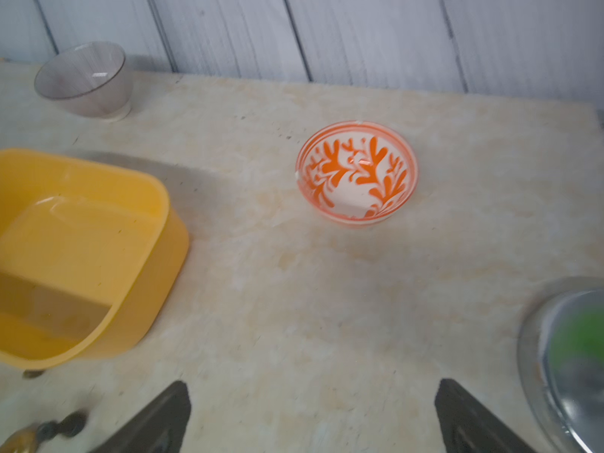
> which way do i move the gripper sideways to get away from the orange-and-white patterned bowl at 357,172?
Left
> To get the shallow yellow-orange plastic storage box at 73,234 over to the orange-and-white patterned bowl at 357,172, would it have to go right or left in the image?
Right
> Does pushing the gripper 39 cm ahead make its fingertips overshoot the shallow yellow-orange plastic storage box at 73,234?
Yep
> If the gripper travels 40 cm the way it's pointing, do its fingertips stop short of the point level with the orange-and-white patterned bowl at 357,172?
Nope
